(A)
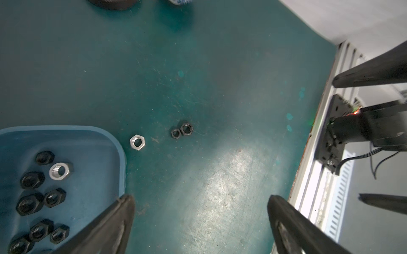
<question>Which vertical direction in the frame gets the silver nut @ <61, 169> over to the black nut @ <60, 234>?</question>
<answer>down</answer>
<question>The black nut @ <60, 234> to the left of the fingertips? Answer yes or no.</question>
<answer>yes</answer>
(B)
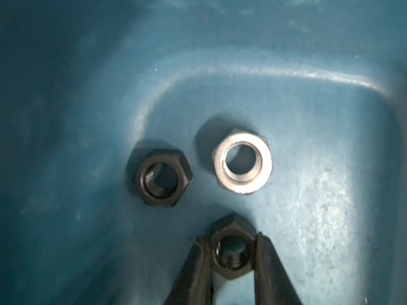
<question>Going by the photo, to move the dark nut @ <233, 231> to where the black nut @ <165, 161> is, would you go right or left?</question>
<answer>left</answer>
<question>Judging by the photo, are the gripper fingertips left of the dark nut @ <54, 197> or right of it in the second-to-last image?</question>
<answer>right</answer>
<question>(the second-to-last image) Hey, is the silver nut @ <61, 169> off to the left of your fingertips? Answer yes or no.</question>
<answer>yes</answer>
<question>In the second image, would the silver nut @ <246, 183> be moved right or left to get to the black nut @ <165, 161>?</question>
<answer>left</answer>
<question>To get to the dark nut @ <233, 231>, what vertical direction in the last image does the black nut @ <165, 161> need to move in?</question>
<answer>down</answer>
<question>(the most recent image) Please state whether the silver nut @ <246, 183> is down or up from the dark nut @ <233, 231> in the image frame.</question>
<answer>up</answer>
